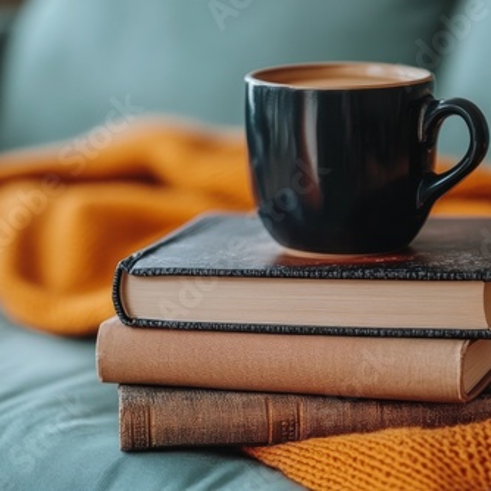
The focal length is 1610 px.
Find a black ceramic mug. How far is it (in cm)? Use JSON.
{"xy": [349, 153], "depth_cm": 75.2}
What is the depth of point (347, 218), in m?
0.761
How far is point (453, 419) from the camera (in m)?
0.740
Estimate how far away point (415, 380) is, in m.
0.725
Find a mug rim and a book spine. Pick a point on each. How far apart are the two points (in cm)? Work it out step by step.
Mug rim: pixel (344, 66), depth ≈ 82.0 cm
Book spine: pixel (275, 415), depth ≈ 75.3 cm
Difference in the image plane ≈ 17.4 cm
Depth difference = 82.0 - 75.3 = 6.7 cm
Total distance = √(difference in the image plane² + depth difference²) = √(17.4² + 6.7²) = 18.6 cm
